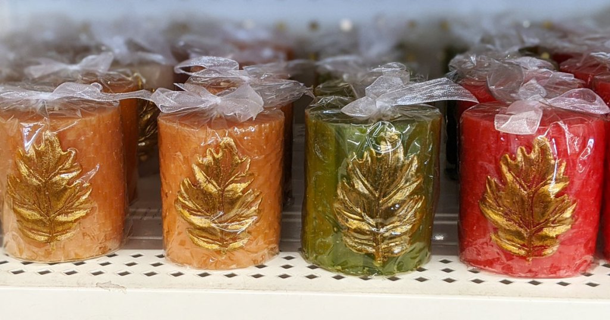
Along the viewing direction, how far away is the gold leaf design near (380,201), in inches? 24.2 inches.
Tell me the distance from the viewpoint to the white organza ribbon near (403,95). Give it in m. 0.633 metres.
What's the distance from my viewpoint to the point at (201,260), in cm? 63.9 centimetres.
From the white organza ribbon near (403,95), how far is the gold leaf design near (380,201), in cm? 6.5 centimetres.
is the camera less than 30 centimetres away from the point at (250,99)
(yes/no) No.
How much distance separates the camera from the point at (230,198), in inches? 24.6 inches.
